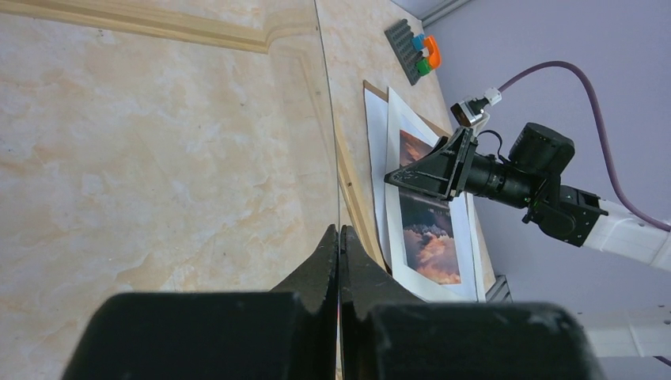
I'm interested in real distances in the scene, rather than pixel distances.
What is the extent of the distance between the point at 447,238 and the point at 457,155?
0.273 m

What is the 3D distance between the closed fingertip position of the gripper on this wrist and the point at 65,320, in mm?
204

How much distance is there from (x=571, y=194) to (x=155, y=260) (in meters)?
0.517

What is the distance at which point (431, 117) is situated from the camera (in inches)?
31.09

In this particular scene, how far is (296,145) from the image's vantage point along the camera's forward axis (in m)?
0.426

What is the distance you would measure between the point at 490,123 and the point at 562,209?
0.486m

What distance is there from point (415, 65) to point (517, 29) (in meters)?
0.288

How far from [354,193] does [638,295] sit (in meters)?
0.725

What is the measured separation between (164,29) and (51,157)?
0.536 ft

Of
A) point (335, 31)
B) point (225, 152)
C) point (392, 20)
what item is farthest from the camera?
point (392, 20)

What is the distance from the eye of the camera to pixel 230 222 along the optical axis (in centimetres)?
33.1

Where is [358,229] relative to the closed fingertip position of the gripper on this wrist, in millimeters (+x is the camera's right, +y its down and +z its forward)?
(23, 36, 324)

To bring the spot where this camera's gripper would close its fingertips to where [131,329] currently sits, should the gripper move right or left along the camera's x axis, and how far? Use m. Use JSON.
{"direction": "left", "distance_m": 0.020}

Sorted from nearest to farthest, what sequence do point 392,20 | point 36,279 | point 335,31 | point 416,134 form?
point 36,279 < point 335,31 < point 416,134 < point 392,20

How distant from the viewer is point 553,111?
2.622 ft

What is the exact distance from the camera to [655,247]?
426 mm

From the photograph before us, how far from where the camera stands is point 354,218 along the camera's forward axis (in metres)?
0.476

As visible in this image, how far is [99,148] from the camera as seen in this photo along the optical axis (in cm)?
25.9

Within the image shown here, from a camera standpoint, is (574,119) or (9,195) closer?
(9,195)

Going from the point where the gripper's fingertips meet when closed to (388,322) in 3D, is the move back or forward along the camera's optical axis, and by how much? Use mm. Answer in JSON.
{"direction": "back", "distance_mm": 116}

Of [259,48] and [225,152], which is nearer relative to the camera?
[225,152]

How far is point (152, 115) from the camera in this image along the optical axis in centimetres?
29.7

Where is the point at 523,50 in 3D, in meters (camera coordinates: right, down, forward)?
(0.443, -0.339, 0.822)

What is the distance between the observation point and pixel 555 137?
45.8cm

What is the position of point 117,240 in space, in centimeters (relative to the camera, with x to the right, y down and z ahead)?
(-16.8, 3.8, 25.4)

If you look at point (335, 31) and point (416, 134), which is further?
point (416, 134)

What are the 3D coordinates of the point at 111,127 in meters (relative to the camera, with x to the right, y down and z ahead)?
(-0.182, -0.050, 0.269)
